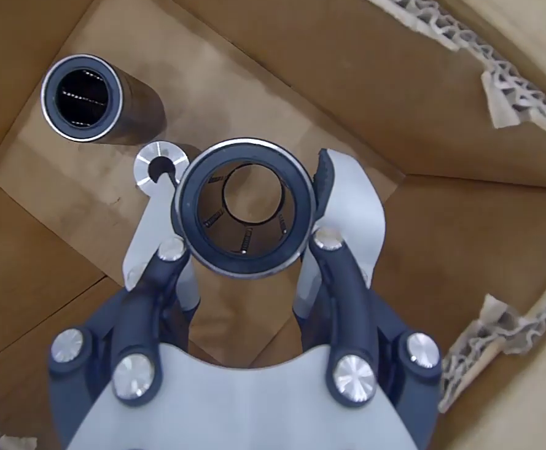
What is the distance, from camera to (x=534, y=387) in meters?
0.10

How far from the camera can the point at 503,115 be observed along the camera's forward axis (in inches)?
3.26

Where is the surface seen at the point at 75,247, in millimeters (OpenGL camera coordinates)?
(-169, -20, -240)

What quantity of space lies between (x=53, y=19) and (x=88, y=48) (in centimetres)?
3.0

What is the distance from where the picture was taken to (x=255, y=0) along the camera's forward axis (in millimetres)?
119

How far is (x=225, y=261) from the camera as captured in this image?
0.10 meters

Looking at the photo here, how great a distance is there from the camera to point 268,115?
21.8 centimetres

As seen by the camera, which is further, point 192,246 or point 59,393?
point 192,246

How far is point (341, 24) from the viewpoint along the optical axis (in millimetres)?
96

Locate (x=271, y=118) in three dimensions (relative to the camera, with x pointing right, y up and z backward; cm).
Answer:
(-0.3, 8.2, -21.9)

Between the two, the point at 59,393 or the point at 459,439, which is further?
the point at 459,439

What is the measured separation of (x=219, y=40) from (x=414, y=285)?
21.3 cm

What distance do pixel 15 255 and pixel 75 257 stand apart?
0.150 ft

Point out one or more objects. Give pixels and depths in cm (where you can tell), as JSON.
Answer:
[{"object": "small silver ring", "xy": [152, 162]}, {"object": "dark hollow metal cylinder", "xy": [245, 263], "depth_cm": 10.0}]

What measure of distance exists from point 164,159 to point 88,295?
12.1 cm

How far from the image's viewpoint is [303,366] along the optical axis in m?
0.07

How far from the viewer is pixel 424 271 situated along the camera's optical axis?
14.7cm

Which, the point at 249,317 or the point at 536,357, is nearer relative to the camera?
the point at 536,357
